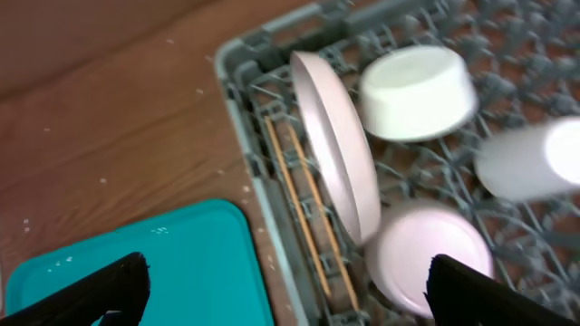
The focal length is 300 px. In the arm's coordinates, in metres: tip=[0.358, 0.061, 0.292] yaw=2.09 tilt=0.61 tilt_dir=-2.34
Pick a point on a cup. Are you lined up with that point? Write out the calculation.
Cup: at (534, 158)
Where the gripper would land, going straight down: (331, 224)
Error right in the image ~ 0.176 m
Error up in the image ~ 0.063 m
Image right, in the arm's axes = (cos(yaw), sin(yaw)) = (cos(2.09), sin(2.09)) = (-0.496, 0.868)
Image up, in the arm's axes = (-sin(yaw), cos(yaw)) = (-0.868, -0.496)
Move = error right * image right + error up * image up = 0.176 * (-0.496, 0.868) + 0.063 * (-0.868, -0.496) = (-0.142, 0.122) m
New position = tip + move = (0.358, 0.061) + (-0.142, 0.122) = (0.216, 0.183) m
Length of the move = sqrt((-0.142)**2 + 0.122**2) = 0.187 m
Lined up (within 0.02 m)? 0.187 >= 0.02, so no
